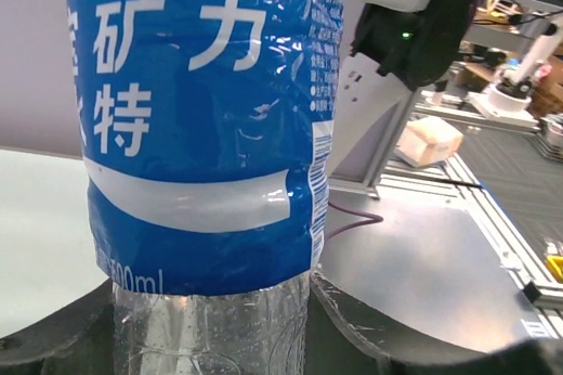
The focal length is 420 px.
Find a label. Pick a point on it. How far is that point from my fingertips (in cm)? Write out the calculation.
Where the fingertips would meet: pixel (221, 265), depth ≈ 14.9 cm
Label: pixel (205, 51), depth ≈ 7.5 cm
Ahead = object depth - fingertip depth = 7.5 - 14.9 = -7.4 cm
Right of the fingertips ≈ -0.2 cm
Down from the fingertips ≈ -4.7 cm
Distance = sqrt(ahead^2 + right^2 + down^2) = sqrt((-7.4)^2 + (-0.2)^2 + (-4.7)^2) = 8.8 cm
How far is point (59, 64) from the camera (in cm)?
73.5
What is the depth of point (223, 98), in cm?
7.7
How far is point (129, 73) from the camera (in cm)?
7.7
